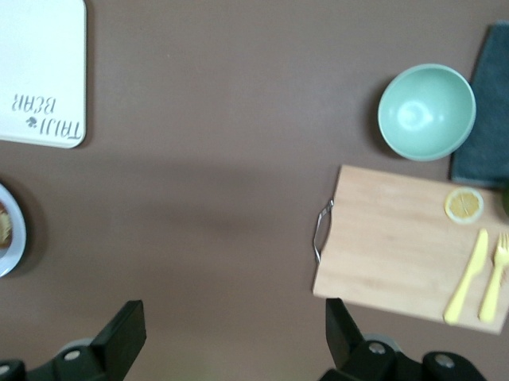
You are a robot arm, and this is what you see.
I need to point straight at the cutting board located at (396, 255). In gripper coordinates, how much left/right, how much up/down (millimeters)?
Right by 252 millimeters / down by 90 millimeters
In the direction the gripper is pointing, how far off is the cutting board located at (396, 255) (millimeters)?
345 millimeters
